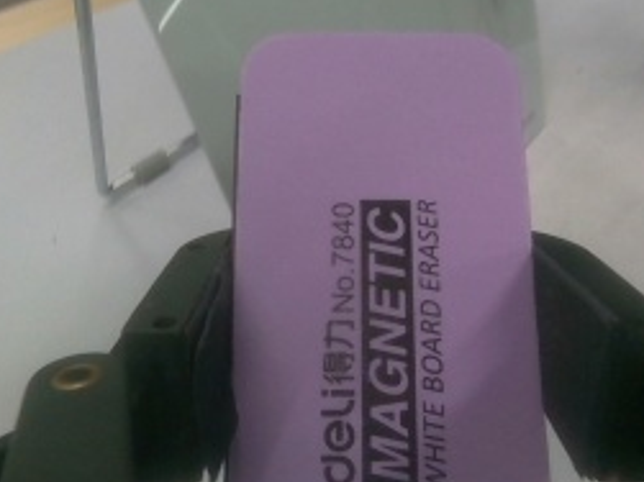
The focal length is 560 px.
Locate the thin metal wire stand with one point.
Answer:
(98, 134)

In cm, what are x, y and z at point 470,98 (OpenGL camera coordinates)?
(2.3, 2.2, -8.6)

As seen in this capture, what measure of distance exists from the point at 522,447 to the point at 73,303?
202 mm

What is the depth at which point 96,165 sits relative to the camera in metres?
0.249

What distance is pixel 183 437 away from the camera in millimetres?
68

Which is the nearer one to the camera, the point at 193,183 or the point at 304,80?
the point at 304,80

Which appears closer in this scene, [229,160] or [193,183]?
[229,160]

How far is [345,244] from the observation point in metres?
0.080

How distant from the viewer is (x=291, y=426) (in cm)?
7.6

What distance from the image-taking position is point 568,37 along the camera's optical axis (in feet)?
1.301

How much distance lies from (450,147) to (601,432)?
4.4cm

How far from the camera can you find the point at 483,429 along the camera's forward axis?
0.077 m

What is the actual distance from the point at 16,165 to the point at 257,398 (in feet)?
0.862

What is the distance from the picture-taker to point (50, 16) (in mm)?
437

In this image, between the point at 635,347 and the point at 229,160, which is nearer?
the point at 635,347

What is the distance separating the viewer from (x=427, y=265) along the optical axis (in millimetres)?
80

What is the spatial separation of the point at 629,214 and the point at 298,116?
0.812ft

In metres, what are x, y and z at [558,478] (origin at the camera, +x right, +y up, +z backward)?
(0.081, -0.081, -0.190)
